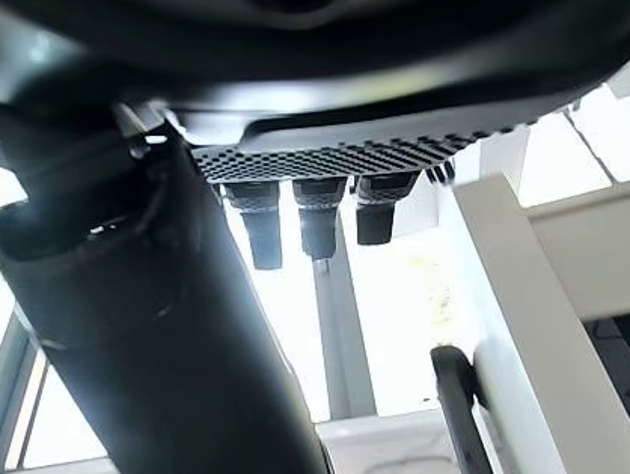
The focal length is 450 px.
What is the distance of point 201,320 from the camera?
2.45 inches

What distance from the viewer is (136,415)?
0.061 m

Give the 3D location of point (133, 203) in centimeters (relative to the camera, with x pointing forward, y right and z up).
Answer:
(5.8, -2.4, 0.4)

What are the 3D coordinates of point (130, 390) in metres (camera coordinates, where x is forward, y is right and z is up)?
(0.060, -0.026, -0.022)

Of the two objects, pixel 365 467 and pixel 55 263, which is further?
pixel 365 467

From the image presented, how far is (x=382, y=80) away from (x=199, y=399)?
1.91 inches

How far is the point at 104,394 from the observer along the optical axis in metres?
0.059

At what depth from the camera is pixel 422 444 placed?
2.486ft

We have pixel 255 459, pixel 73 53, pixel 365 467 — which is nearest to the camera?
pixel 73 53

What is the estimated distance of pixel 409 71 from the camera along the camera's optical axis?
0.173 feet

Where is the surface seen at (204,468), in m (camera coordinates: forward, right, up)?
(0.067, -0.018, -0.037)

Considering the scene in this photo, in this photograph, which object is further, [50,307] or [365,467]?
[365,467]

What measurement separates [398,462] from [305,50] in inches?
32.11

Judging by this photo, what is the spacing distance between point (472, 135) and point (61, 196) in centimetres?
5.6

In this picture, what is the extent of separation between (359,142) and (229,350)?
36mm

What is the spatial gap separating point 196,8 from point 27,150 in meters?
0.026

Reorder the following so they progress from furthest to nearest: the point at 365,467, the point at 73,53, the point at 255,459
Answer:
the point at 365,467 > the point at 255,459 > the point at 73,53

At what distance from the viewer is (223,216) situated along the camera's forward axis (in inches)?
2.83

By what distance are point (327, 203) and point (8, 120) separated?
0.350 ft

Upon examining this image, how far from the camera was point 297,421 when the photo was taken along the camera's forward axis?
0.077m

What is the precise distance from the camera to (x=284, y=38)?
0.162 feet

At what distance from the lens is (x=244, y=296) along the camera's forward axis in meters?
0.069
